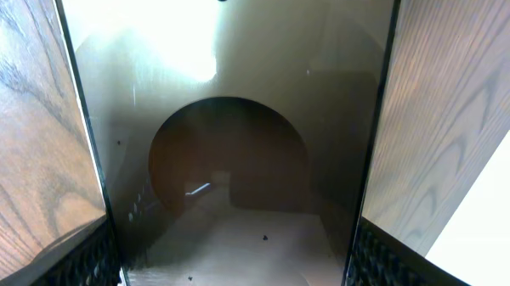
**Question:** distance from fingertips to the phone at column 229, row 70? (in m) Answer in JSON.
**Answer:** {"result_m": 0.055}

